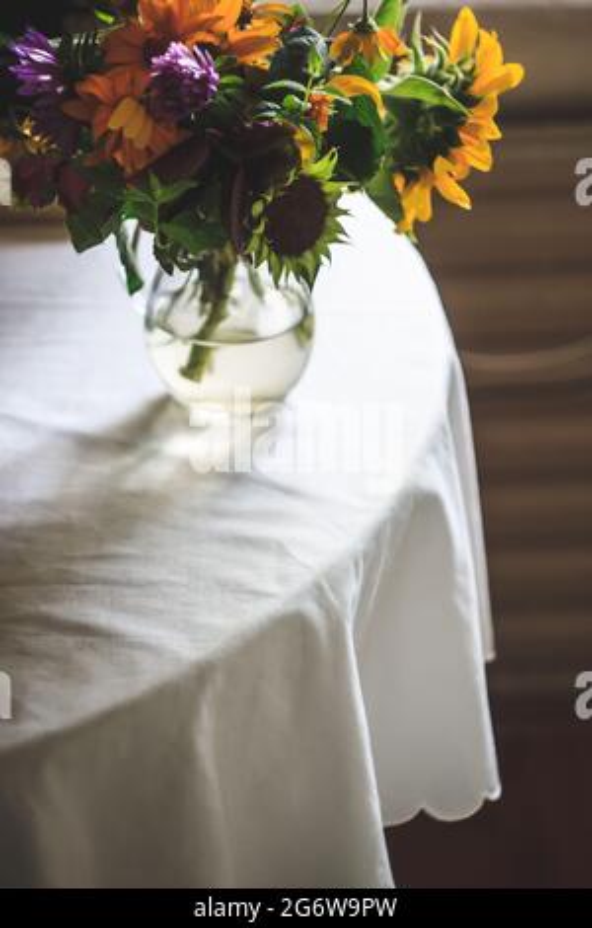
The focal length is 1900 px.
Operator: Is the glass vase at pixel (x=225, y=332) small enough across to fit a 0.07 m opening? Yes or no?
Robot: No.
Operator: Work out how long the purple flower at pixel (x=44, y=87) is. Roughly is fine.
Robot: 0.1 m.
